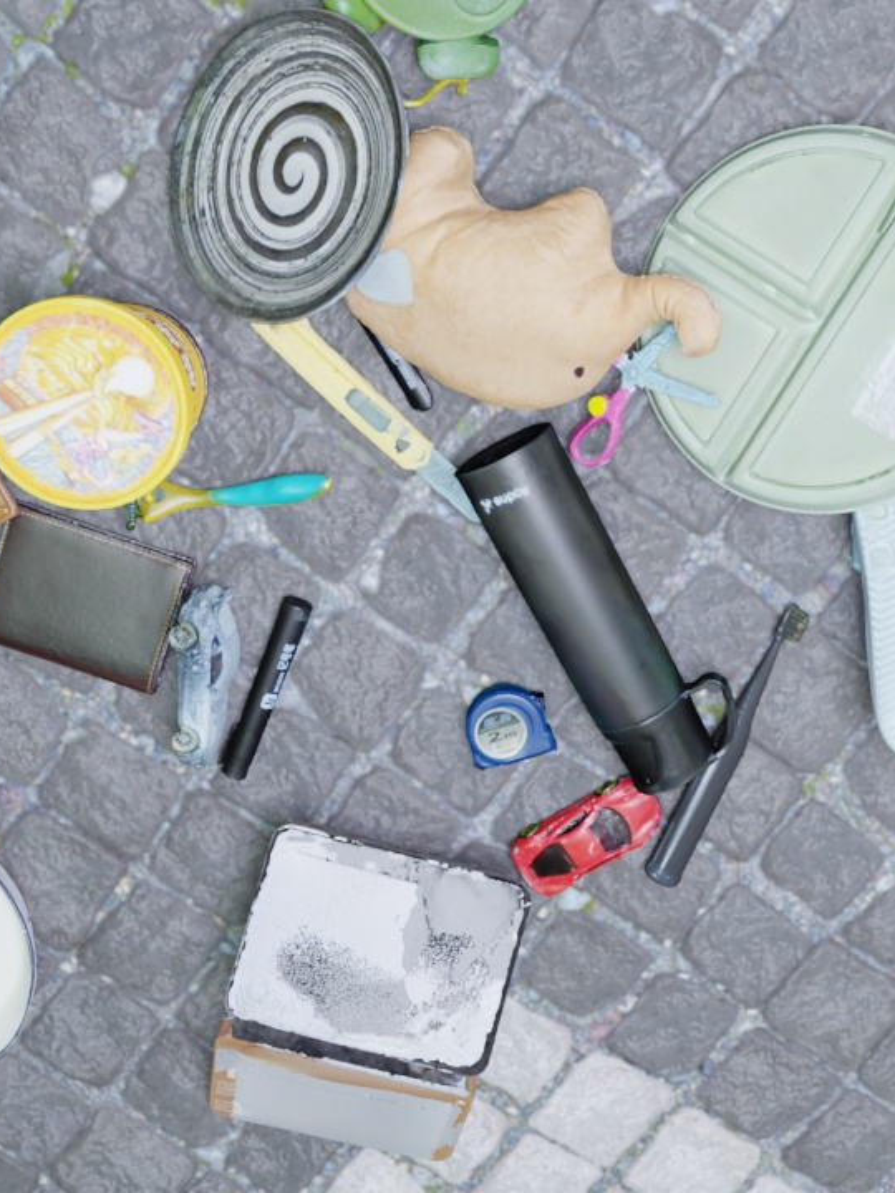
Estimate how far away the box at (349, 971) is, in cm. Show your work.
Edge pixels: (403, 852), (329, 1140)
Real size parallel to the image plane ≈ 19.9 cm
Size in the image = sqrt((403 - 329)^2 + (1140 - 852)^2) = 297 px
Focal length ≈ 1520 px
Depth = focal length * real size / size in the image = 1520 * 19.9 / 297 = 101.8 cm
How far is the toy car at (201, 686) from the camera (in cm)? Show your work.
Edge pixels: (204, 585), (206, 768)
Real size parallel to the image plane ≈ 11.7 cm
Size in the image = sqrt((206 - 204)^2 + (768 - 585)^2) = 183 px
Depth = focal length * real size / size in the image = 1520 * 11.7 / 183 = 97.2 cm
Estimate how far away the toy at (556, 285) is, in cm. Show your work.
Edge pixels: (394, 204), (717, 344)
Real size parallel to the image plane ≈ 20.6 cm
Size in the image = sqrt((717 - 394)^2 + (344 - 204)^2) = 352 px
Depth = focal length * real size / size in the image = 1520 * 20.6 / 352 = 89.0 cm
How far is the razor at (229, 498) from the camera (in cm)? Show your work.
Edge pixels: (130, 507), (328, 479)
Real size parallel to the image plane ≈ 12.6 cm
Size in the image = sqrt((328 - 130)^2 + (507 - 479)^2) = 200 px
Depth = focal length * real size / size in the image = 1520 * 12.6 / 200 = 95.8 cm
